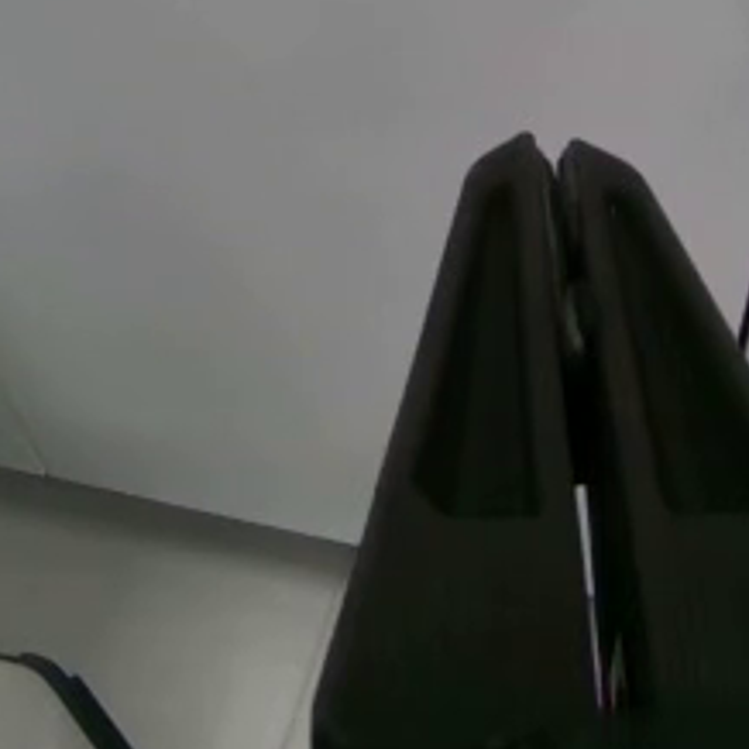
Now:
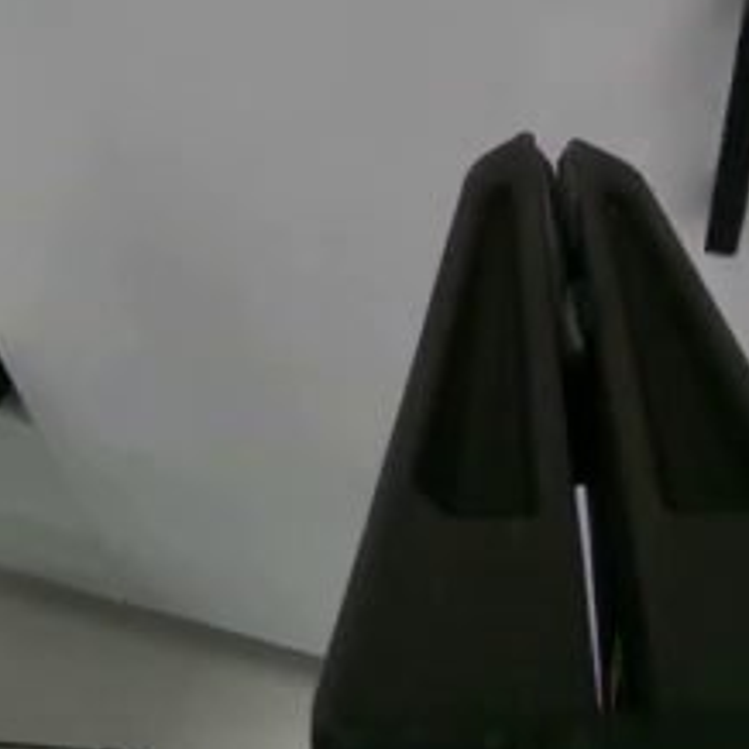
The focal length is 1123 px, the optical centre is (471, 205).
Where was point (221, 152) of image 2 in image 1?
out of view
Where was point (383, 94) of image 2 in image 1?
out of view
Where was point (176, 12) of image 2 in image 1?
out of view
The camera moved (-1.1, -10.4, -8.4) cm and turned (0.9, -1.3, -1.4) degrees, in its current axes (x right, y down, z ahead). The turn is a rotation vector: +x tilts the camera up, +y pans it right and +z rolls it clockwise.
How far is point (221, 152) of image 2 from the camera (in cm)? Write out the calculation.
Same point in image 1: out of view, so can't triangulate
Depth ~ 42.5 cm
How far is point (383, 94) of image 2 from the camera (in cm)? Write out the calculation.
Same point in image 1: out of view, so can't triangulate
Depth ~ 37.9 cm
